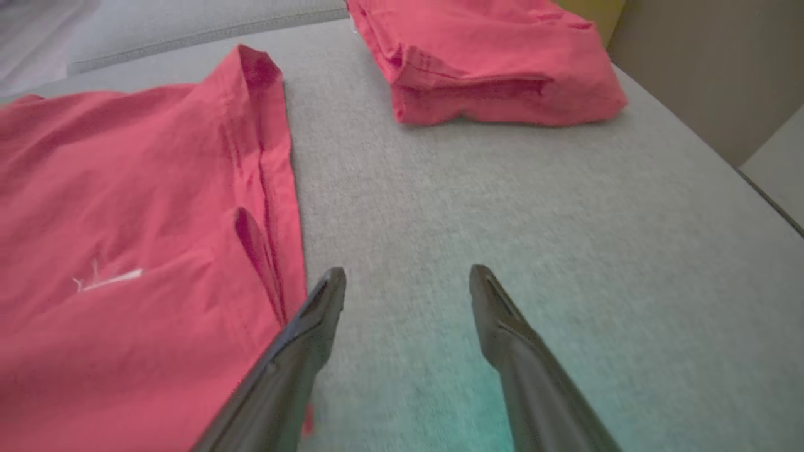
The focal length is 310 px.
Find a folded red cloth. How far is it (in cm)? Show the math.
Position in the image: (497, 56)
Edge pixels: (376, 63), (610, 63)
Size in pixels = 610 − 376 = 234 px
Actual size ≈ 14.4 cm
Depth = focal length × actual size ÷ size in pixels = 310 × 14.4 ÷ 234 = 19.1 cm
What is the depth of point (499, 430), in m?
0.108
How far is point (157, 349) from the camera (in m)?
0.113
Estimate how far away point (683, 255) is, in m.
0.143
